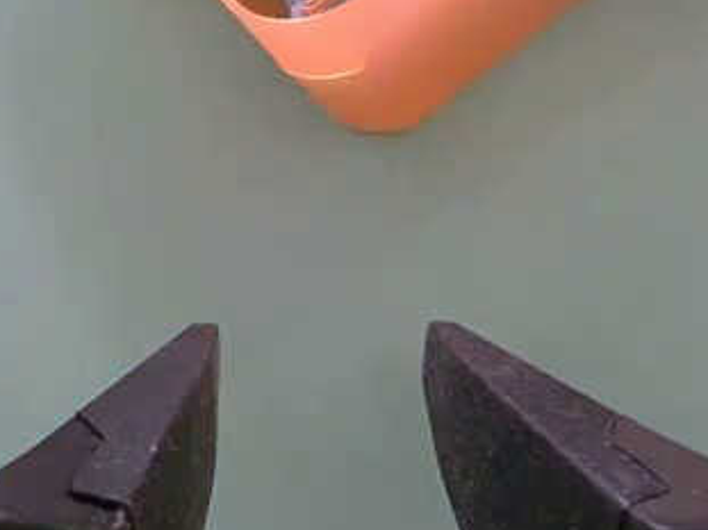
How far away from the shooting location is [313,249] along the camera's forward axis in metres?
0.194

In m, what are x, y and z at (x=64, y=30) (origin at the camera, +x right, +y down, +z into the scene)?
(-0.097, -0.079, 0.238)

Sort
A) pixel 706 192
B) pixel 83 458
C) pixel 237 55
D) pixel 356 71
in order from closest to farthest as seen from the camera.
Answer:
pixel 83 458, pixel 356 71, pixel 706 192, pixel 237 55

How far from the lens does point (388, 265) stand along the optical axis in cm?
18.8

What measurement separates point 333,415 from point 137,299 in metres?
0.065

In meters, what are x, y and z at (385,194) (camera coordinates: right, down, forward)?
(0.008, -0.018, 0.193)

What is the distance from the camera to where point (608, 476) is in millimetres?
68

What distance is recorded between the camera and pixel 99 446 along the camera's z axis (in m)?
0.066

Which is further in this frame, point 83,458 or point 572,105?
point 572,105

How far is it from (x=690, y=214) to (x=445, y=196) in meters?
0.055

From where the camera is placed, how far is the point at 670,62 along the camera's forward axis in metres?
0.185

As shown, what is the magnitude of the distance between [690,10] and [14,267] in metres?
0.196

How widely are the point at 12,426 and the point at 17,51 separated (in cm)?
12.7

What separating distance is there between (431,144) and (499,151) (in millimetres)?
17

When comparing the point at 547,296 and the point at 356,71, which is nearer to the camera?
the point at 356,71

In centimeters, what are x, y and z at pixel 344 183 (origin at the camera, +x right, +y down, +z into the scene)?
(-0.3, -2.2, 19.7)

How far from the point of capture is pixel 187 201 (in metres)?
0.207

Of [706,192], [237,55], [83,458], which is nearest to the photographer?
[83,458]

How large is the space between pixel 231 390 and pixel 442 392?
0.097 m

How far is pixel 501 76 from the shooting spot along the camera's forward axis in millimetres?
195

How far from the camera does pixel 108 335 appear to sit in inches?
7.91

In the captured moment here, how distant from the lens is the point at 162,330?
0.648 ft
